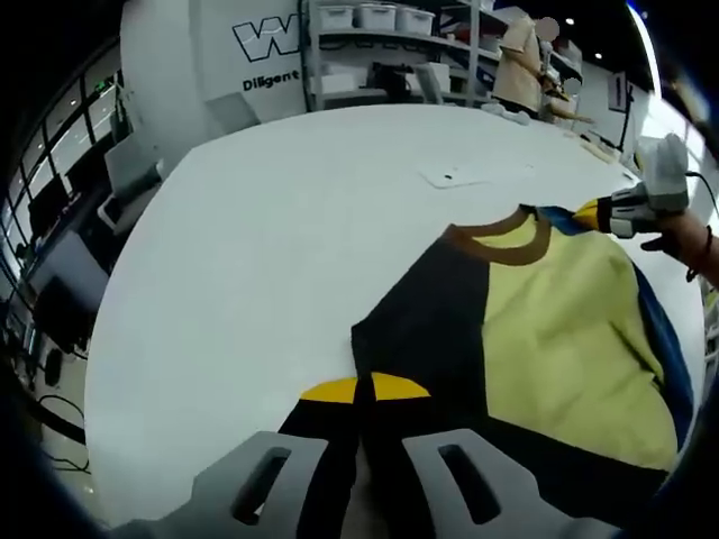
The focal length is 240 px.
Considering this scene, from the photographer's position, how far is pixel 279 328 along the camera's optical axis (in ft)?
0.48

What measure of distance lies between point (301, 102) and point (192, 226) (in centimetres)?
224.4

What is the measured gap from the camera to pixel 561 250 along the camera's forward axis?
17.3 cm

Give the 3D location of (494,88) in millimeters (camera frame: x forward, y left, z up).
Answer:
(995, -815, 1132)

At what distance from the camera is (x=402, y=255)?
18.8 cm

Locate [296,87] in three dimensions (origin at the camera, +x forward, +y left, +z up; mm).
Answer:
(1693, 646, 1716)

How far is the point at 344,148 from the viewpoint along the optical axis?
0.36 m

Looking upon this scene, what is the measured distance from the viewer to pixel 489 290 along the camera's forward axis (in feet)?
0.48

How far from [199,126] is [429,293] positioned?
2.18 metres

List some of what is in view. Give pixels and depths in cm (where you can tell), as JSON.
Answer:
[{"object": "person", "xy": [522, 62]}, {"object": "black sleeve", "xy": [365, 389], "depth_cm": 9.8}, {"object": "garment", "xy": [539, 326], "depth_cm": 11.8}, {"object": "white table", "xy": [281, 236], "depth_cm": 21.0}]

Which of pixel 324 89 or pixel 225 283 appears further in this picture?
pixel 324 89

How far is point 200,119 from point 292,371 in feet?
7.11

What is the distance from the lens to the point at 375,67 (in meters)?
1.78

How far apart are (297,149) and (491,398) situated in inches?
17.22

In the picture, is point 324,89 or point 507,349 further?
point 324,89

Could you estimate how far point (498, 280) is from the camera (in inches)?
6.11

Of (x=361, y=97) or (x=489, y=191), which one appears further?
(x=361, y=97)

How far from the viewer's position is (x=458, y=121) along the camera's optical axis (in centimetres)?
54.4
